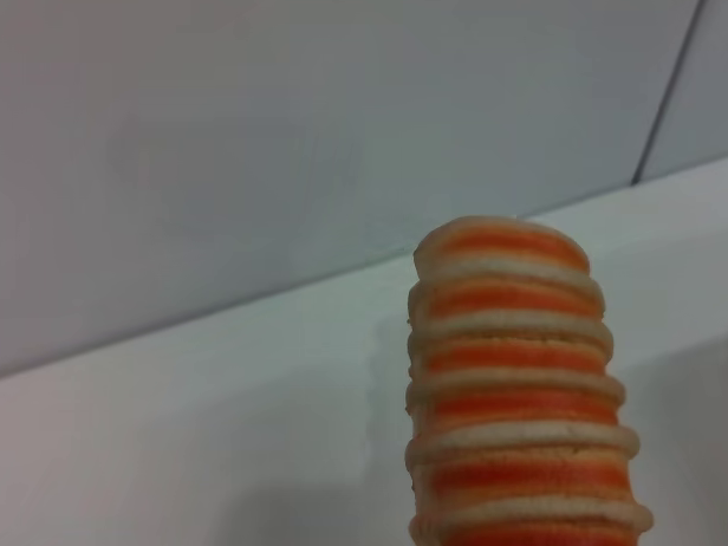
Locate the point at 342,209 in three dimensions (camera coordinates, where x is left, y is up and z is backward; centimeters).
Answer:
(1.0, 2.9, -32.6)

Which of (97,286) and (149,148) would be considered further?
(97,286)

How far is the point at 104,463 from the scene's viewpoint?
0.991 ft

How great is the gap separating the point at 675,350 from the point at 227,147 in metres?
0.218

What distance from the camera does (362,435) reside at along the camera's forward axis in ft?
1.009

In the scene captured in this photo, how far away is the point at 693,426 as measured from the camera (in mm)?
307

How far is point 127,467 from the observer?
0.987 ft

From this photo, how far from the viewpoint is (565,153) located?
1.165ft

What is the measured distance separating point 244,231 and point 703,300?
220 millimetres

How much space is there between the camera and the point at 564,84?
1.047 feet

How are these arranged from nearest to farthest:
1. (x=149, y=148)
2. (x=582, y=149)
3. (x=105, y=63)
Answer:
1. (x=105, y=63)
2. (x=149, y=148)
3. (x=582, y=149)

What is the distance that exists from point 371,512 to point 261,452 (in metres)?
0.053

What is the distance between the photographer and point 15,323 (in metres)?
0.306

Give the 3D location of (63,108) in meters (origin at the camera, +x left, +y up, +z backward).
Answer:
(0.097, 0.054, -0.235)

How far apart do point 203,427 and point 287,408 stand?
0.120ft

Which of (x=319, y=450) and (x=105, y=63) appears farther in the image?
(x=319, y=450)

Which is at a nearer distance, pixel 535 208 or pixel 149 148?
pixel 149 148

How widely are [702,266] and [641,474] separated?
123 millimetres

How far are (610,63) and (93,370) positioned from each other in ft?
0.885

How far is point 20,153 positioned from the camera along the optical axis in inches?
9.58

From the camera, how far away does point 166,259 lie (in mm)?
309

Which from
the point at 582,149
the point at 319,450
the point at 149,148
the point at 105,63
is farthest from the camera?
the point at 582,149

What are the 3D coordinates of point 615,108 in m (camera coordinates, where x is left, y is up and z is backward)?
(-0.119, 0.078, -0.344)
